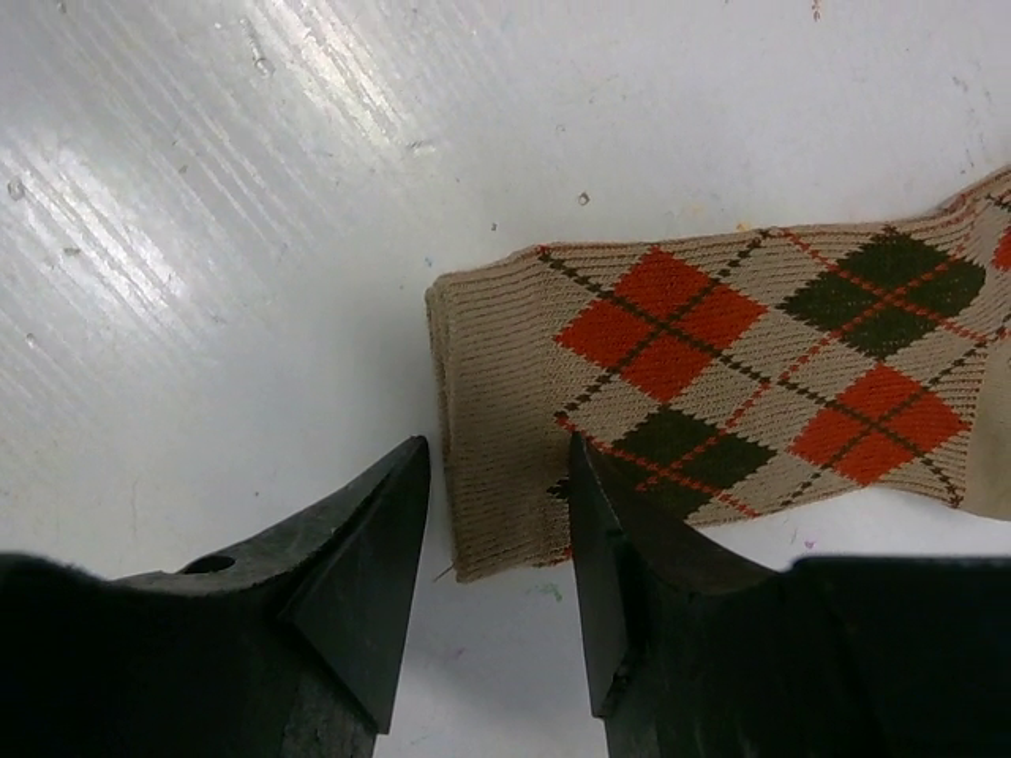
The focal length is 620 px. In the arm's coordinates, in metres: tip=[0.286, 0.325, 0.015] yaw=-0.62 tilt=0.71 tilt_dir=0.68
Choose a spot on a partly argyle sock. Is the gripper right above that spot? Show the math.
Partly argyle sock: pixel (760, 371)
Spot straight below the gripper: (496, 453)
Offset right in the picture ≈ 0.069 m
Offset up in the picture ≈ 0.017 m
Picture right, in the arm's axes = (cos(yaw), sin(yaw)) = (cos(-0.62), sin(-0.62)) = (0.814, -0.581)
Picture up, in the arm's axes = (-sin(yaw), cos(yaw)) = (0.581, 0.814)
Move = offset right × picture right + offset up × picture up = 0.069 × (0.814, -0.581) + 0.017 × (0.581, 0.814) = (0.066, -0.026) m
New position = tip + move = (0.286, 0.325) + (0.066, -0.026) = (0.352, 0.299) m
Length of the move = √(0.066² + (-0.026)²) = 0.071 m
Lined up (within 0.02 m)? 0.071 ≥ 0.02, so no
